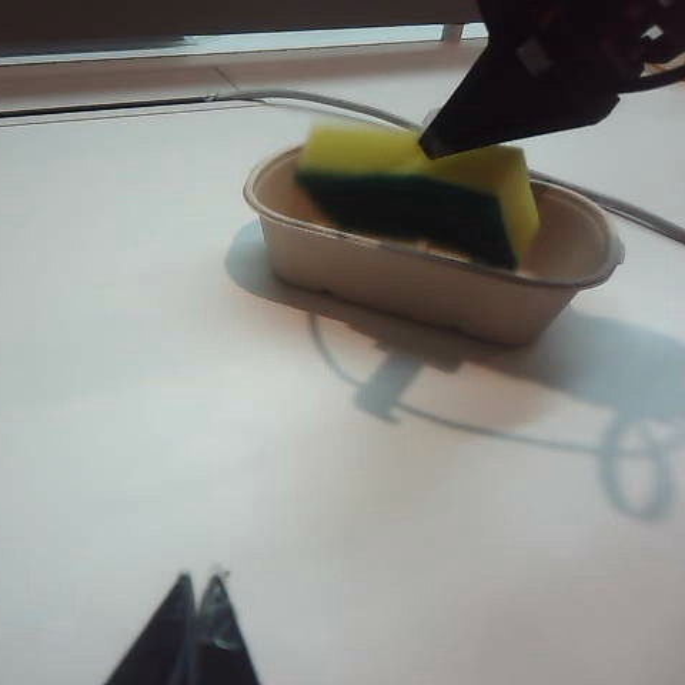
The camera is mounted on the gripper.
If you want to line up with the box at (410, 278), is it a left or a right move? right
how far forward along the approach axis is the box at (410, 278) relative to the finger tips
No need to be exact. 227 mm
